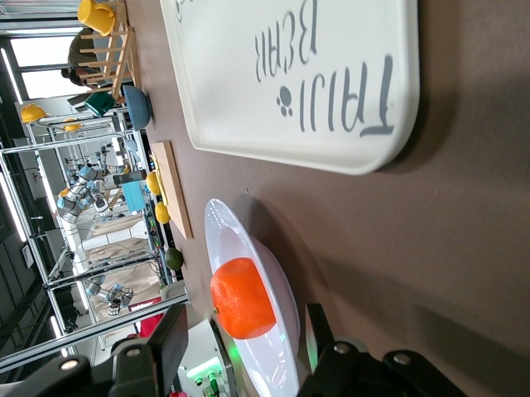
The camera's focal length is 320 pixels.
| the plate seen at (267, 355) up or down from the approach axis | down |
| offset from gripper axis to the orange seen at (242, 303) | 0.4 in left; 1.6 in down |
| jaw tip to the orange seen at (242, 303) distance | 4.3 in |
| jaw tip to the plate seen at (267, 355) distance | 8.0 in |
